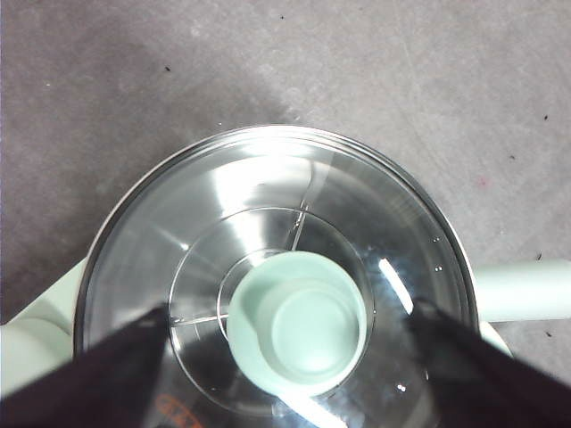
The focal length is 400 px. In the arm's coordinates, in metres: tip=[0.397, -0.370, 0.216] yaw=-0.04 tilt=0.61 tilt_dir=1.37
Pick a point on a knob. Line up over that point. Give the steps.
Knob: pixel (296, 322)
Spot straight below the gripper: (295, 311)
Error right in the picture ≈ 0.000 m
Error up in the picture ≈ -0.003 m
Picture right, in the arm's axes = (cos(yaw), sin(yaw)) = (cos(-0.04), sin(-0.04)) = (0.999, -0.040)
Picture up, in the arm's axes = (-sin(yaw), cos(yaw)) = (0.040, 0.999)
Move = error right · picture right + error up · picture up = 0.000 · (0.999, -0.040) + (-0.003) · (0.040, 0.999) = (0.000, -0.003) m
New position = tip + move = (0.397, -0.370) + (0.000, -0.003) = (0.397, -0.373) m
Length of the move = √(0.000² + (-0.003)²) = 0.003 m
Lined up before moving (within 0.02 m)? 0.003 < 0.02, so yes
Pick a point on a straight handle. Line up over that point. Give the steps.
Straight handle: pixel (526, 289)
Spot straight below the gripper: (295, 311)
Error right in the picture ≈ 0.124 m
Error up in the picture ≈ 0.011 m
Picture right, in the arm's axes = (cos(yaw), sin(yaw)) = (cos(-0.04), sin(-0.04)) = (0.999, -0.040)
Picture up, in the arm's axes = (-sin(yaw), cos(yaw)) = (0.040, 0.999)
Move = error right · picture right + error up · picture up = 0.124 · (0.999, -0.040) + 0.011 · (0.040, 0.999) = (0.124, 0.006) m
New position = tip + move = (0.397, -0.370) + (0.124, 0.006) = (0.521, -0.364) m
Length of the move = √(0.124² + 0.006²) = 0.124 m
Lined up before moving (within 0.02 m)? 0.124 ≥ 0.02, so no
